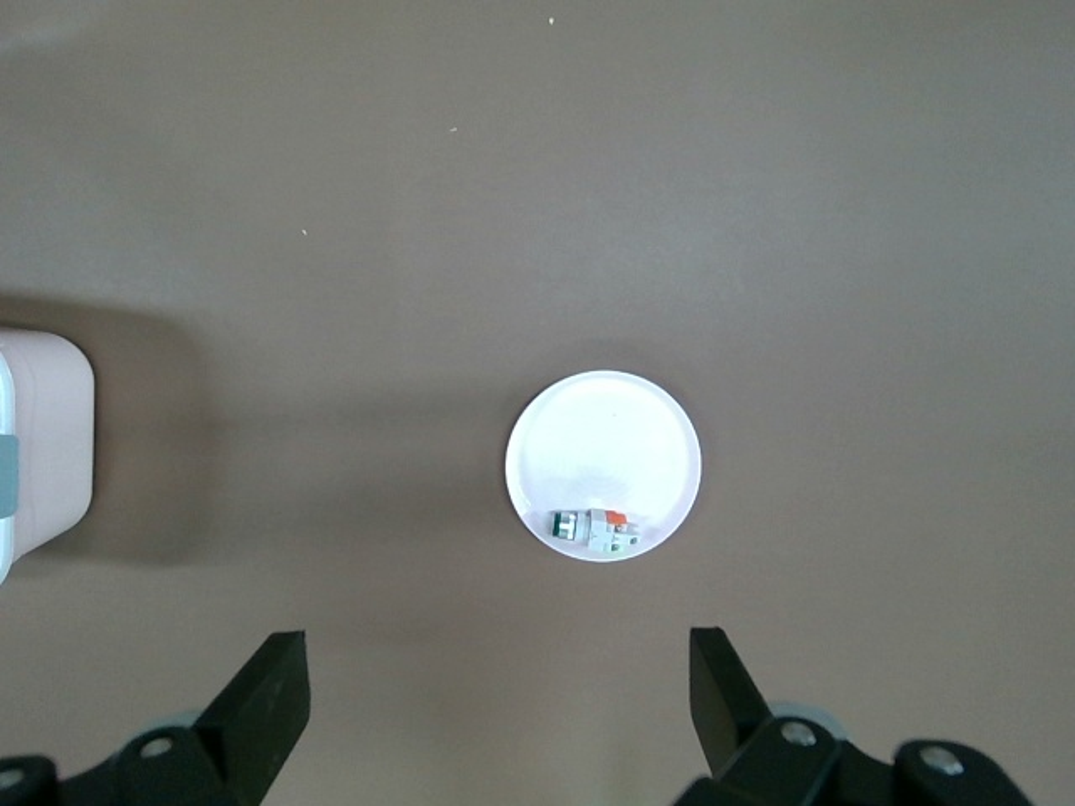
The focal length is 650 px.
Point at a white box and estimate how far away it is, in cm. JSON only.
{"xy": [46, 376], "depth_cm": 54.2}
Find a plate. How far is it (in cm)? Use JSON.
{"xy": [602, 440], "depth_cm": 62.7}
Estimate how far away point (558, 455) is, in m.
0.629
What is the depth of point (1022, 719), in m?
0.664
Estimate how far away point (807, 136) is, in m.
0.589
